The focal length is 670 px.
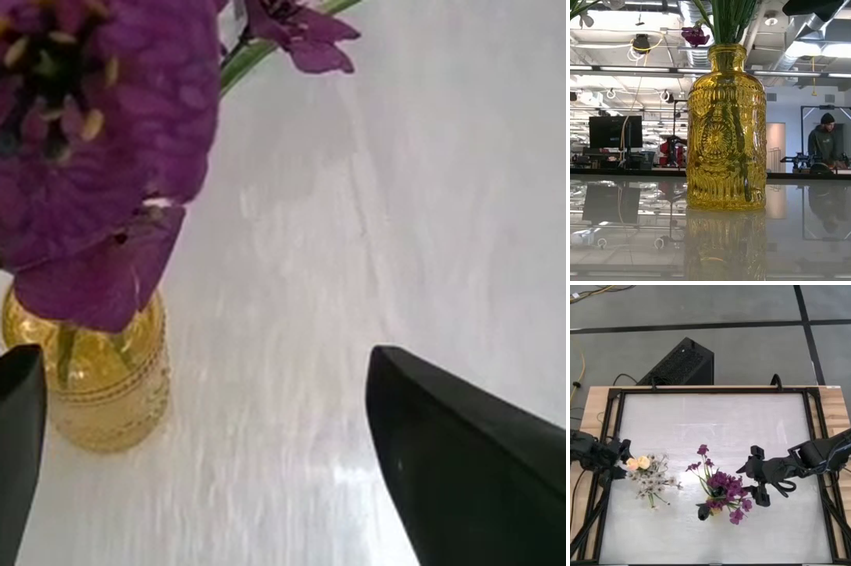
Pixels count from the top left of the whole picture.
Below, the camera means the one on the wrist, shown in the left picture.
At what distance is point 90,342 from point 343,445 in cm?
14.1

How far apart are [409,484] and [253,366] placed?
242mm

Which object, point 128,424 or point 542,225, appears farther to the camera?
point 542,225

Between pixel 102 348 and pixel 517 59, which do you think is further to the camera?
pixel 517 59

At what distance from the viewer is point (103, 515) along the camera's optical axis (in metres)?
0.29

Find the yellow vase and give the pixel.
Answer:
(79, 375)

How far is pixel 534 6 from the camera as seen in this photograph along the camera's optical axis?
18.73 inches

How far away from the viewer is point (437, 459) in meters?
0.09

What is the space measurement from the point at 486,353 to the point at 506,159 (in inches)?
4.87

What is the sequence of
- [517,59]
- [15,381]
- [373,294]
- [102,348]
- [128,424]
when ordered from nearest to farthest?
[15,381] → [102,348] → [128,424] → [373,294] → [517,59]

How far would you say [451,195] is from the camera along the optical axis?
1.302 feet

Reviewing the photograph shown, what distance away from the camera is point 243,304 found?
352mm

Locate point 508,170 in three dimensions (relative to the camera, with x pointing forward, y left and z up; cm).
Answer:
(40.8, -12.4, 6.4)

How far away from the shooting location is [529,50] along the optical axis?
456 millimetres

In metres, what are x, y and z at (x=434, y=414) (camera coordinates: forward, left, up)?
(0.090, -0.018, -0.017)

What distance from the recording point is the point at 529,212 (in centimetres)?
39.7

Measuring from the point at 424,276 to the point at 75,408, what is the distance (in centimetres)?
19.9

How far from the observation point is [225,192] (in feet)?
1.26
